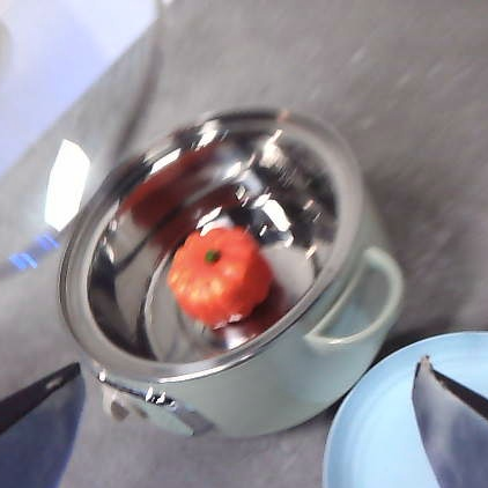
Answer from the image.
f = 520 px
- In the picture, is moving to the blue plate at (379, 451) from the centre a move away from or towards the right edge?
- Towards
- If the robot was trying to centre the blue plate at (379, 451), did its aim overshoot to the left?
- Yes
